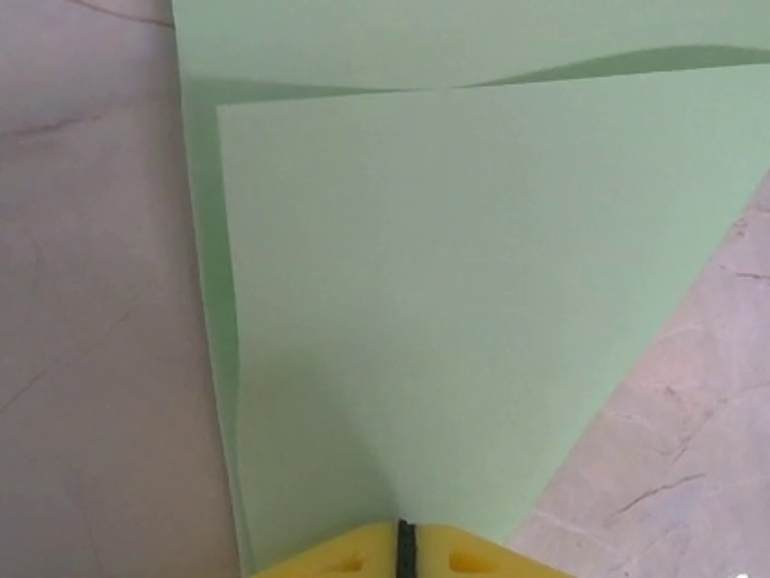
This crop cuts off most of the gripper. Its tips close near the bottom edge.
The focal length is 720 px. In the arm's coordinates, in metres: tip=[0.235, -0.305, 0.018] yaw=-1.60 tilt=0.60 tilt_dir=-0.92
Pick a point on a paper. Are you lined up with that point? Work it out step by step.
Paper: at (444, 250)
Where the gripper would land if it went straight down: (396, 557)
Offset right in the picture: about 0.006 m
Offset up in the picture: about 0.040 m
Picture right, in the arm's axes = (cos(yaw), sin(yaw)) = (cos(-1.60), sin(-1.60)) = (-0.029, -1.000)
Picture up, in the arm's axes = (-sin(yaw), cos(yaw)) = (1.000, -0.029)
Move = offset right * picture right + offset up * picture up = 0.006 * (-0.029, -1.000) + 0.040 * (1.000, -0.029) = (0.040, -0.007) m
New position = tip + move = (0.235, -0.305) + (0.040, -0.007) = (0.275, -0.312) m
Length of the move = sqrt(0.040^2 + (-0.007)^2) = 0.041 m
Lined up (within 0.02 m)? 0.041 >= 0.02, so no
